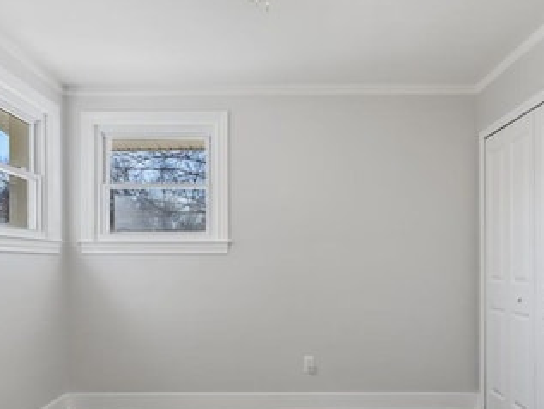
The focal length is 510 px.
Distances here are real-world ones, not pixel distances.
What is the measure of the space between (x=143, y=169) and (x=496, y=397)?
3.14 m

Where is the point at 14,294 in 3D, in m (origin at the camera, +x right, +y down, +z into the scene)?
(-1.59, 0.56, 3.12)

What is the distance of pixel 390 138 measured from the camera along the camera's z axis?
397 cm

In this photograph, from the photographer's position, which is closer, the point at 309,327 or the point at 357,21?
the point at 357,21

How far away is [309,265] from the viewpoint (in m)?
3.88

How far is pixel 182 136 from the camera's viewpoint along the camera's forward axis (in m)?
4.10

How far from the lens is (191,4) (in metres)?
2.74

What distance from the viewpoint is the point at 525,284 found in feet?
10.1

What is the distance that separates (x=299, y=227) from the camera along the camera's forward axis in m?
3.91

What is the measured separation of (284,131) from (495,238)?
1.73 metres

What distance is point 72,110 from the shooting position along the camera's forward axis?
405 centimetres

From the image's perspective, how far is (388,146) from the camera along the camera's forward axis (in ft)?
13.0

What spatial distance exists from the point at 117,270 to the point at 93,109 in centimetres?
125

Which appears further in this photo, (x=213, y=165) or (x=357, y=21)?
(x=213, y=165)

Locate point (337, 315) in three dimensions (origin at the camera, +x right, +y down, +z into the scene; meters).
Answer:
(0.50, 0.86, 3.83)

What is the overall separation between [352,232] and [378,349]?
3.01ft

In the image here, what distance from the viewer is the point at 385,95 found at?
399 cm

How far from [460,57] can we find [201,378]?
292 cm

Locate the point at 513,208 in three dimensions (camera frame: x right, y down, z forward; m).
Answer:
(1.57, 0.04, 3.29)

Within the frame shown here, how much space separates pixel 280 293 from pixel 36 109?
7.09 ft
